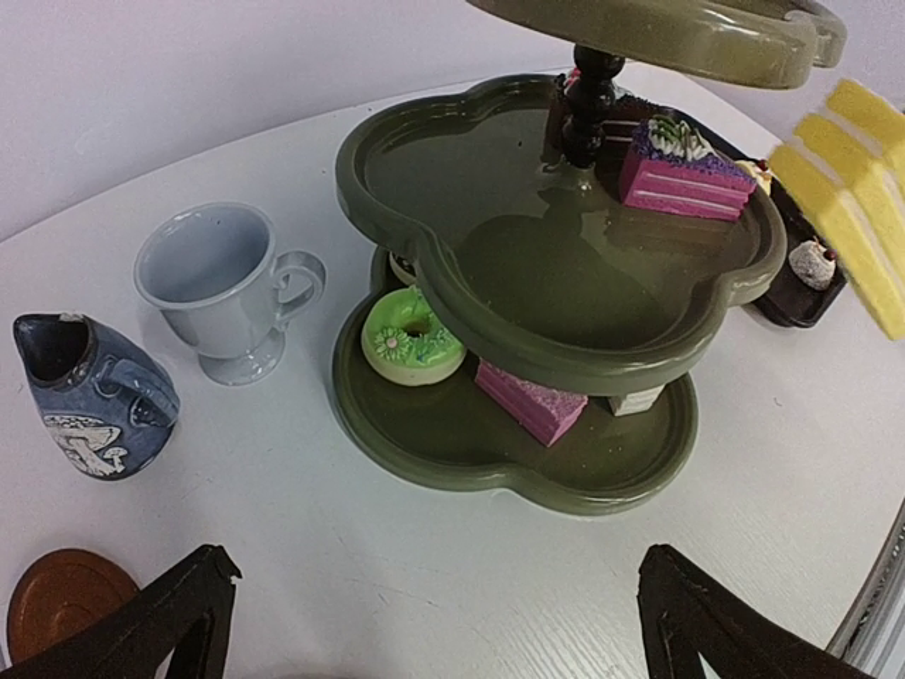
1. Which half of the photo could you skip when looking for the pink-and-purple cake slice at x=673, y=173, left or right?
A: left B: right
A
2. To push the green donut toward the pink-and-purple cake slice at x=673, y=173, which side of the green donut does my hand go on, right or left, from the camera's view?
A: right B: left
B
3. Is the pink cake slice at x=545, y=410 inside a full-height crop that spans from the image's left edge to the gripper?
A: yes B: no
B
